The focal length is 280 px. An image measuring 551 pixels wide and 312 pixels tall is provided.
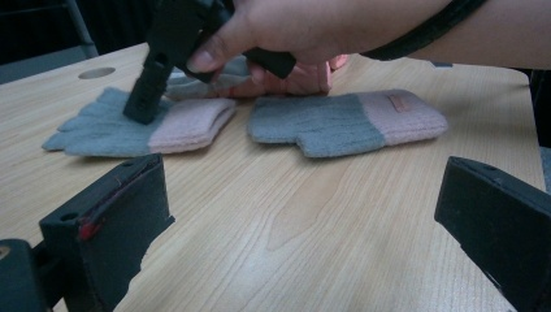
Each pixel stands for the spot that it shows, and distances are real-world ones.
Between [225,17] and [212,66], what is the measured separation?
0.123 feet

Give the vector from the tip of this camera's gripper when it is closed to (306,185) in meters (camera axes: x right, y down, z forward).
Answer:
(0.011, 0.012, 0.081)

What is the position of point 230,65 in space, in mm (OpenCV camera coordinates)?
(-48, -97, 300)

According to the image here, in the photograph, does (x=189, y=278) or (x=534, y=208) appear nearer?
(x=534, y=208)

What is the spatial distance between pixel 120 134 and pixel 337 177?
186 millimetres

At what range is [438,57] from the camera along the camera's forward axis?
230mm

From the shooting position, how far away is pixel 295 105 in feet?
0.876

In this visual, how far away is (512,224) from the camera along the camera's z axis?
6.9 cm

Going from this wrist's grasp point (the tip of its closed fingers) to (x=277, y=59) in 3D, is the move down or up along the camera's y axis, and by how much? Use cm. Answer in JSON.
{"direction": "up", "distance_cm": 9.0}

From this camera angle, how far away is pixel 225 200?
186 millimetres

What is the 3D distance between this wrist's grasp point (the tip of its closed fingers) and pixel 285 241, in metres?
0.060

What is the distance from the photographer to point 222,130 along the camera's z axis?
0.852ft

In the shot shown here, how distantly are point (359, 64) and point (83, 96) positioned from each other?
1.177 feet

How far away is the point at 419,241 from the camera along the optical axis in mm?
153

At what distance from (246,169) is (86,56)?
1731mm

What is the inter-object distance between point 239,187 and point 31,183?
158mm

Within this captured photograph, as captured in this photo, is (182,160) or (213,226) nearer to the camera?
(213,226)

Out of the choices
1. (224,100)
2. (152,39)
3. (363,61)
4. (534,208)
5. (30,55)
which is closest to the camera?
(534,208)

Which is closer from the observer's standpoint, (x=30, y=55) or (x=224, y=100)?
(x=224, y=100)

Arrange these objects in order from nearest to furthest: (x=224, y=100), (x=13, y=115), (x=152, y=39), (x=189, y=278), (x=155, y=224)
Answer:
(x=155, y=224), (x=189, y=278), (x=152, y=39), (x=224, y=100), (x=13, y=115)

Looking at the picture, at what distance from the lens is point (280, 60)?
239 millimetres

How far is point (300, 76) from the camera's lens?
0.280 metres

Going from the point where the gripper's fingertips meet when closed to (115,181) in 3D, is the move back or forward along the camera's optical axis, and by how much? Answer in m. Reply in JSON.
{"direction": "back", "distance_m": 0.040}

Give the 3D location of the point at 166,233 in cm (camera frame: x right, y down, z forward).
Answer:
(-6.4, 4.5, 16.6)

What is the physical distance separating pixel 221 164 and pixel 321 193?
80mm

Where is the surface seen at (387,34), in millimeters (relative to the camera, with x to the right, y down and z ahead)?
(83, -90, 208)

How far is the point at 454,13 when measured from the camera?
7.55 inches
